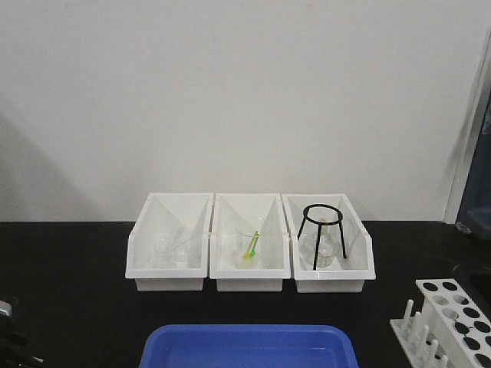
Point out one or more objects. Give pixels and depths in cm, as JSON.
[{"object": "grey blue drying pegboard", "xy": [475, 211], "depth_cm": 95.6}, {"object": "black metal tripod stand", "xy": [305, 213], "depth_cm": 89.7}, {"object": "round glass flask", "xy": [326, 257], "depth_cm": 83.7}, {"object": "clear glassware in left bin", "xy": [169, 251], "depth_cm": 85.7}, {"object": "glass beaker with droppers", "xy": [250, 234], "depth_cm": 92.2}]
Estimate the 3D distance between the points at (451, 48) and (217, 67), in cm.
51.8
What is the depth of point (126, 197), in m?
0.97
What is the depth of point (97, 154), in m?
0.93
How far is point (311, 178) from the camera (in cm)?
94.9
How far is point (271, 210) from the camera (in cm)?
90.8
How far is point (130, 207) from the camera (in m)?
0.98
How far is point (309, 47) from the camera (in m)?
0.83
